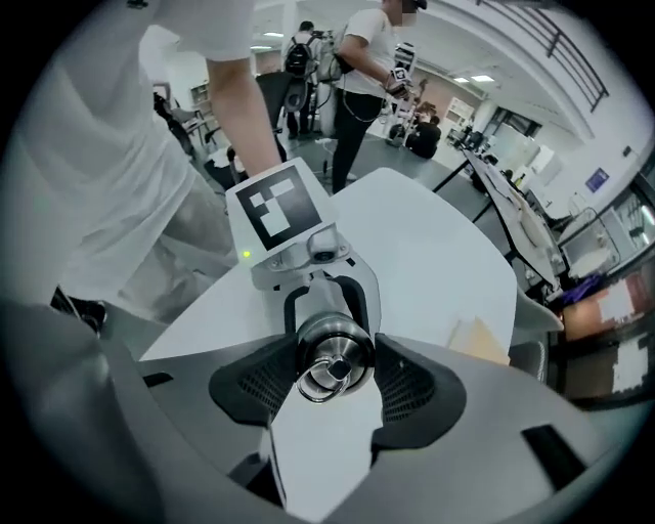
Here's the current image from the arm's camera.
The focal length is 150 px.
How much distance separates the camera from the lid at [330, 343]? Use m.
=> 0.103
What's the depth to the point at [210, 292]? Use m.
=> 0.226
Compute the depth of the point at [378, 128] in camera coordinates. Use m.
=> 2.198
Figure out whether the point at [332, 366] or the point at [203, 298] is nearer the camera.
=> point at [332, 366]
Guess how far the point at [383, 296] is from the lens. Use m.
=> 0.250
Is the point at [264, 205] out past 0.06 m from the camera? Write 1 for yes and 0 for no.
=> 1
